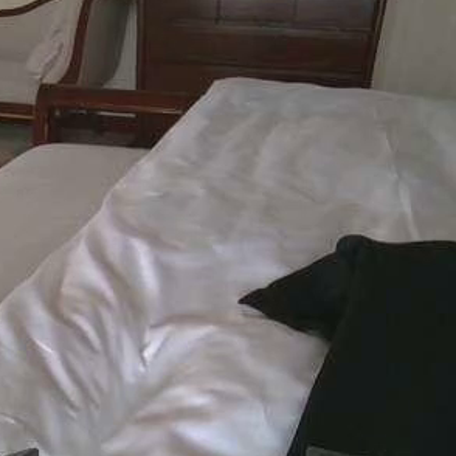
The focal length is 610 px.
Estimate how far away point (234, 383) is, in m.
0.467
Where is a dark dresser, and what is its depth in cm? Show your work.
Position in the image: (211, 25)
Edge pixels: (138, 30), (379, 30)
Apparent size = 379 - 138 = 241 px
Physical size ~ 111.9 cm
Distance = focal length * physical size / apparent size = 610 * 111.9 / 241 = 283.2 cm
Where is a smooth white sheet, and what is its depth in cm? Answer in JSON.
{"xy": [157, 394], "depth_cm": 48.7}
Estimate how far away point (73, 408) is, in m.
0.457
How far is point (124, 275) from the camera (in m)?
0.633
